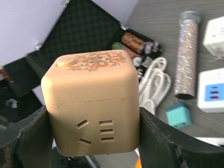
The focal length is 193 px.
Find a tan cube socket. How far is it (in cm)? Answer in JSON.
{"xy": [93, 103], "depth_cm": 10.9}
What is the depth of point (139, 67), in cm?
53.0
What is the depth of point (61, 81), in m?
0.106
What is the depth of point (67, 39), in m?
0.689
